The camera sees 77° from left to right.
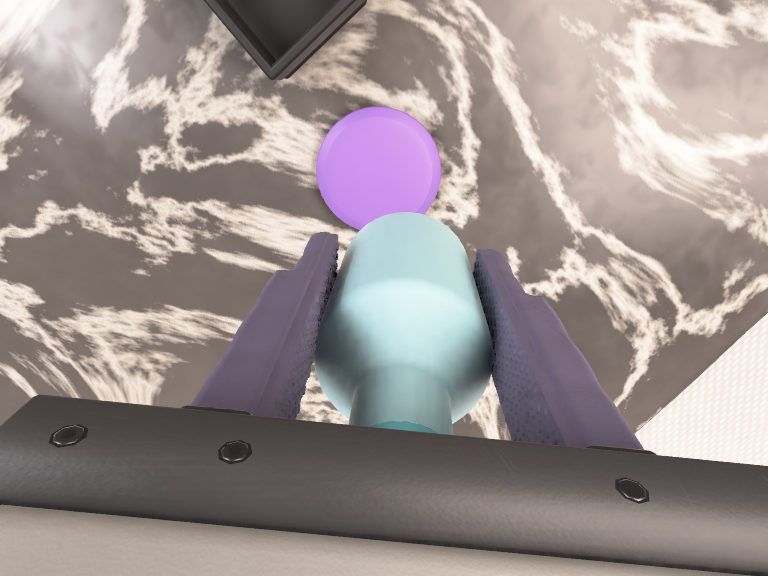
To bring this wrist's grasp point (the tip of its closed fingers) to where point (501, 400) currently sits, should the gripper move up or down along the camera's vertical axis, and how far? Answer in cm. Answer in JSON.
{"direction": "down", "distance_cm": 4.2}

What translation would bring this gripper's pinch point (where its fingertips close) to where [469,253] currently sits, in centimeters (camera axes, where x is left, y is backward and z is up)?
(-7.3, -25.5, 2.4)

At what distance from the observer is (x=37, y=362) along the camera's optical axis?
20.79 inches

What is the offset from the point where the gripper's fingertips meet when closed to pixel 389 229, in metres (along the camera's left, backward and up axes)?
(0.007, 0.012, 0.015)

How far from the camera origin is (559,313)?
0.486 metres

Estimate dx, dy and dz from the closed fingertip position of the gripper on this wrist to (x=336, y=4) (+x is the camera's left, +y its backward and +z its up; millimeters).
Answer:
(42, -126, 186)

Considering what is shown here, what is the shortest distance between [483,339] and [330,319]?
48 mm

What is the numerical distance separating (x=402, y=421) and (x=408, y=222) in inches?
4.22

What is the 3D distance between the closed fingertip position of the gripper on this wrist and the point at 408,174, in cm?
23.1

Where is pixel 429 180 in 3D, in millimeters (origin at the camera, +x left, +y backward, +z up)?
(-40, -423, 94)

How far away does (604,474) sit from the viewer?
0.074 meters

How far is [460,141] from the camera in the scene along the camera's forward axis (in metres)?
0.422

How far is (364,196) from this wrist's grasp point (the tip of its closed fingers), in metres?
0.235

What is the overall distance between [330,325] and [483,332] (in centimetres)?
4.8

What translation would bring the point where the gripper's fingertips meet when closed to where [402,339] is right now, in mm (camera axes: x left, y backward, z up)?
(4, 69, -24)

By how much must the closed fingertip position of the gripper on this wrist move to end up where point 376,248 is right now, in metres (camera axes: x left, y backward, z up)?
(0.012, 0.029, 0.006)

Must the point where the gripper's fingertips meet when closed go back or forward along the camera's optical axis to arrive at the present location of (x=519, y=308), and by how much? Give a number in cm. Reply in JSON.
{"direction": "back", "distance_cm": 5.7}

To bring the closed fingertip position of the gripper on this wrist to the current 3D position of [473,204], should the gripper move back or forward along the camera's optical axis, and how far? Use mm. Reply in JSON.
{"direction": "forward", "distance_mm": 236}

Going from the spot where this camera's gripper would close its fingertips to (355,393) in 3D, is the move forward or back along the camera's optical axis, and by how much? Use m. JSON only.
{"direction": "back", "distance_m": 0.072}

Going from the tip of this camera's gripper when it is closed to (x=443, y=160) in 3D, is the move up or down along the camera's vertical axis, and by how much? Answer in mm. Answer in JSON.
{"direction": "up", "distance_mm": 104}
